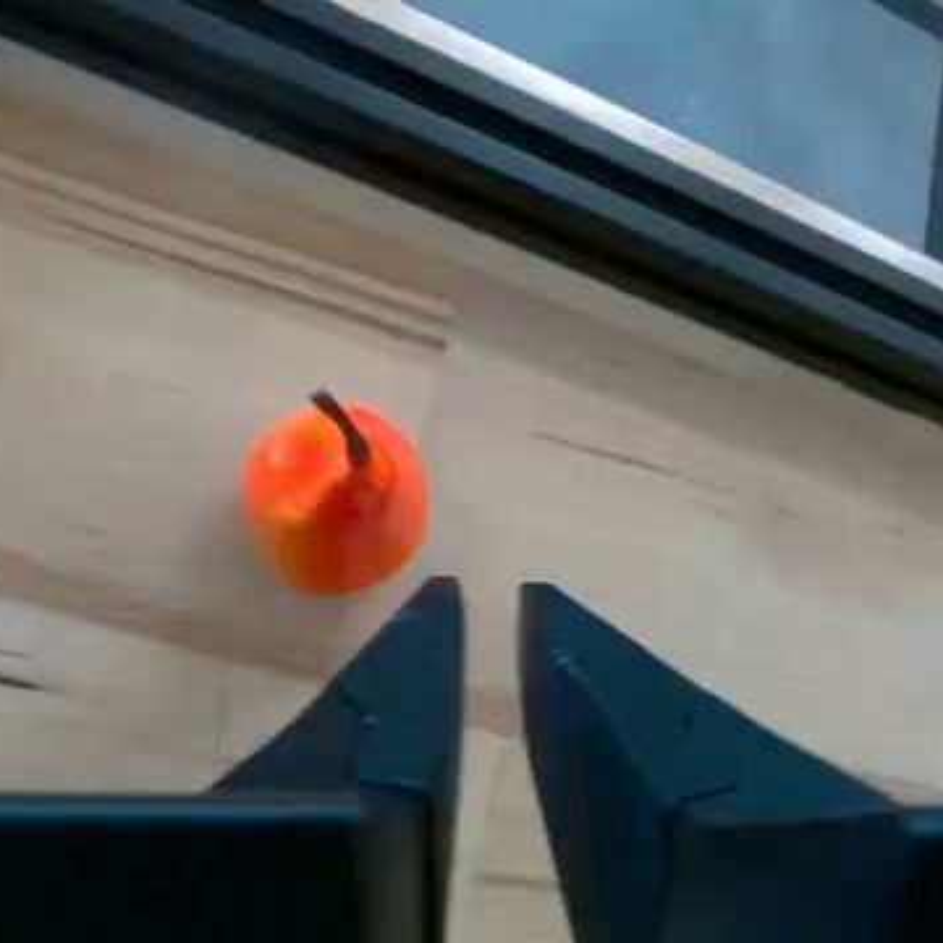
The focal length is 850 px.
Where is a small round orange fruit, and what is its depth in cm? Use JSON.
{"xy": [333, 470], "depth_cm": 12.7}
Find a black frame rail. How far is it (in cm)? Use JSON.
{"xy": [299, 74], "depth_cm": 15.6}
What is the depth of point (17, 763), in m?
0.133
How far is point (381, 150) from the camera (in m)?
0.164
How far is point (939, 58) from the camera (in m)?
1.555
